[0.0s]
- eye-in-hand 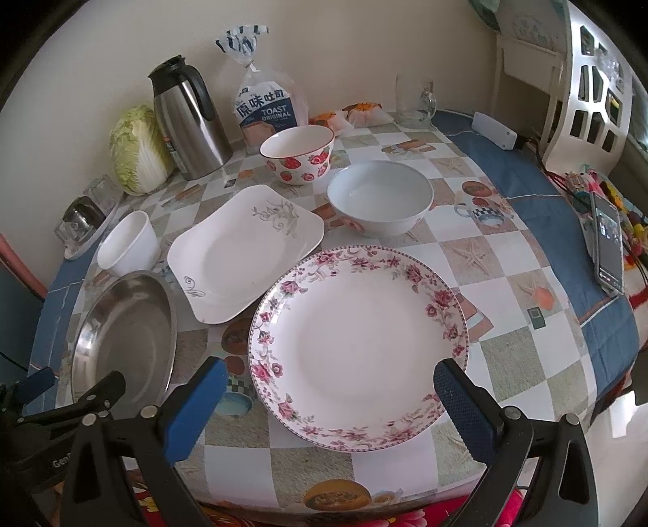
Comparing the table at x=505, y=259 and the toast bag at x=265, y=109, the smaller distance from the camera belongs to the table.
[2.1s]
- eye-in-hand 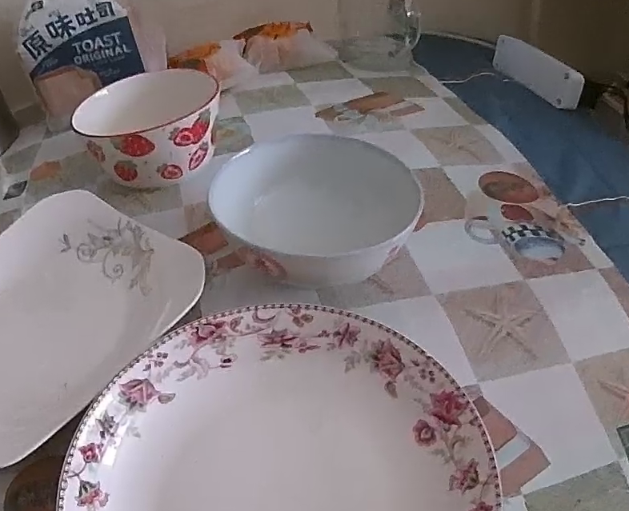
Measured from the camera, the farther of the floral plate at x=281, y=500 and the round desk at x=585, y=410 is the round desk.
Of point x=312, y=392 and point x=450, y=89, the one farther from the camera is point x=450, y=89.
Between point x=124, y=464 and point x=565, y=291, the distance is 0.275 m.
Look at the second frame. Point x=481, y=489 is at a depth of 0.172 m.
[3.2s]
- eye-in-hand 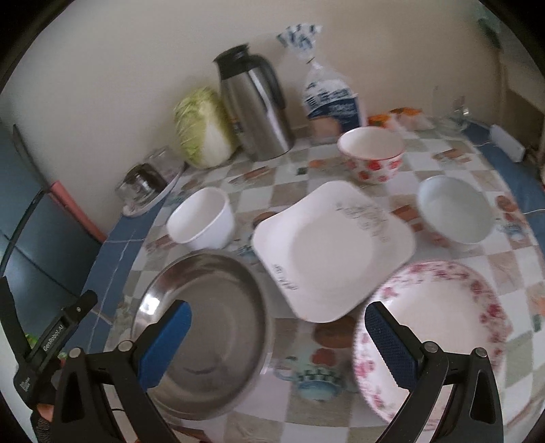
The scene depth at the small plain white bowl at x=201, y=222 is 0.373 m.
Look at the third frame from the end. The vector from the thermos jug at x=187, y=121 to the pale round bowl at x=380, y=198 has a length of 0.398 m.
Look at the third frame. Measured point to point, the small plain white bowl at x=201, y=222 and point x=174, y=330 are 0.314 m apart.
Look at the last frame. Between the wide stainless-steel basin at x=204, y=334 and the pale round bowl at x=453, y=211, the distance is 0.375 m.
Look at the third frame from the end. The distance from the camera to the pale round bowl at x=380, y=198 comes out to 0.276 m.
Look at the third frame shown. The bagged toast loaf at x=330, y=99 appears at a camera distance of 0.331 m.
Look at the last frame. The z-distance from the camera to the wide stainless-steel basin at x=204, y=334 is 0.247 m.
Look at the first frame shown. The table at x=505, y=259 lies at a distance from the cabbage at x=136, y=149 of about 0.660 m.
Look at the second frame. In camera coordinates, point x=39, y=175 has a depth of 0.392 m.
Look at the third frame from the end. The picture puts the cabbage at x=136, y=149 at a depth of 0.339 m.
